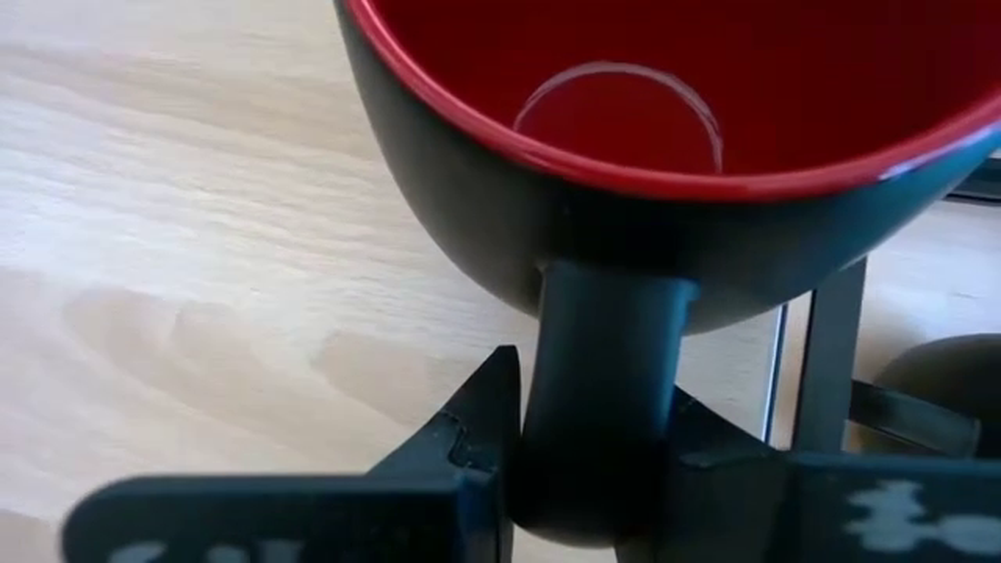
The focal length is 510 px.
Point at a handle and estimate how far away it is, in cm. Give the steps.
Position in the image: (613, 315)
Endpoints: (528, 396), (667, 418)
Size in the image = sqrt((667 - 528)^2 + (418 - 396)^2) = 141 px
Actual size ≈ 2.0 cm
Depth = focal length * actual size / size in the image = 510 * 2.0 / 141 = 7.2 cm
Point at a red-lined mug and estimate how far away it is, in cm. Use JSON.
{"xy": [659, 155], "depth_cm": 14.5}
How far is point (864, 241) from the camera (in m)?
0.074
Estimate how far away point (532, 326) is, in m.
0.306
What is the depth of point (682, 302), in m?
0.076
